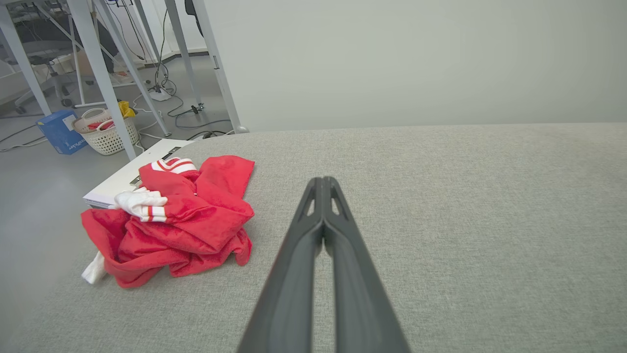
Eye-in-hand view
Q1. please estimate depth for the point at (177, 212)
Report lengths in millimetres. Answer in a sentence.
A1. Relative to the camera, the point at (177, 212) sits at a depth of 229 millimetres.

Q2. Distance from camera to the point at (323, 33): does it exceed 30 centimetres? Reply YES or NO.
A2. YES

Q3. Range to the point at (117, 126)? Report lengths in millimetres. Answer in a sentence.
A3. In this image, the depth of the point at (117, 126) is roughly 938 millimetres.

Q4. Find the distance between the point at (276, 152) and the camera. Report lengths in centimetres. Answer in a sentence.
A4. Measured from the camera, the point at (276, 152) is 40.0 centimetres away.

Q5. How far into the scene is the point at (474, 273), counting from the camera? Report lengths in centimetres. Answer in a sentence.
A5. The depth of the point at (474, 273) is 21.2 centimetres.

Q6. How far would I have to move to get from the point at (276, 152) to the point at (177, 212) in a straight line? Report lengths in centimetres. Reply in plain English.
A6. Straight-line distance, the point at (276, 152) to the point at (177, 212): 19.7 centimetres.

